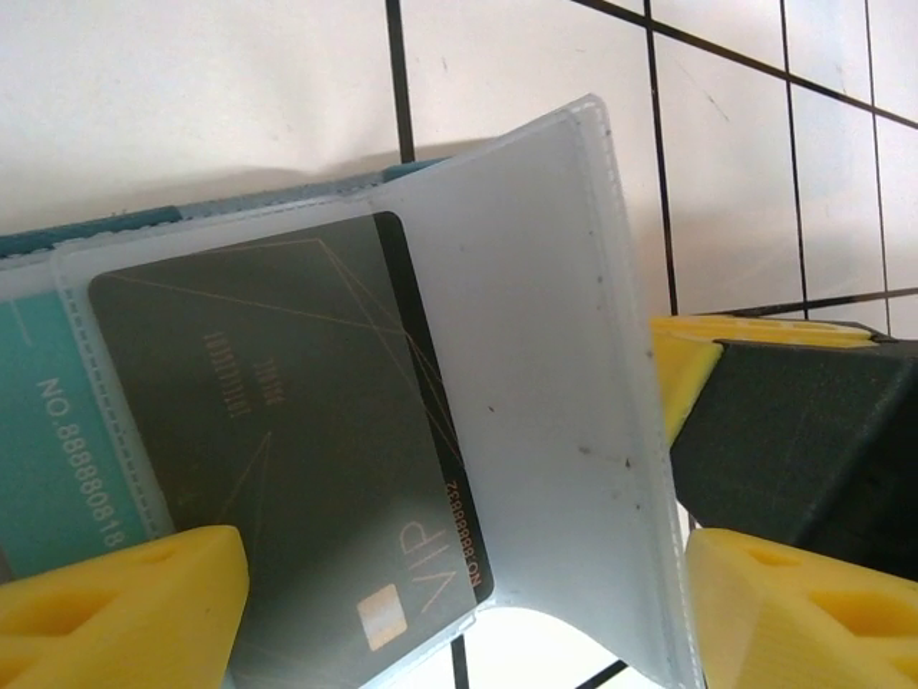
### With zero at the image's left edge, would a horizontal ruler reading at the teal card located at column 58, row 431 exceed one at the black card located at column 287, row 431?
No

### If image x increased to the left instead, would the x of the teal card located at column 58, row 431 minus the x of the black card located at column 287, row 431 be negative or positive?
Positive

